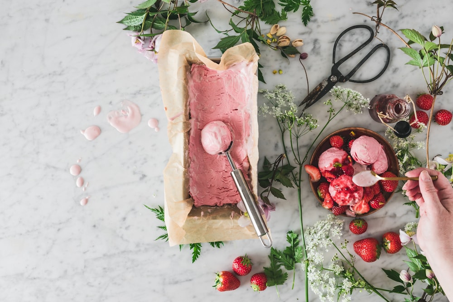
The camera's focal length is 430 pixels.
For this image, is the wooden bowl less than 43cm away from the camera?
Answer:
no
Camera-to-metal ice cream scoop located at 247,197 range?
Answer:
63.0cm
Please tell me the depth of pixel 362,224 as seen from the camera.
Answer:
72.1cm
How much is the distance from the metal ice cream scoop located at 247,197 to the gold spoon located at 375,178?
Answer:
19.6cm
Please give distance of the wooden bowl located at 355,135 from the pink ice cream loaf located at 227,110.
Answer:
21.7cm
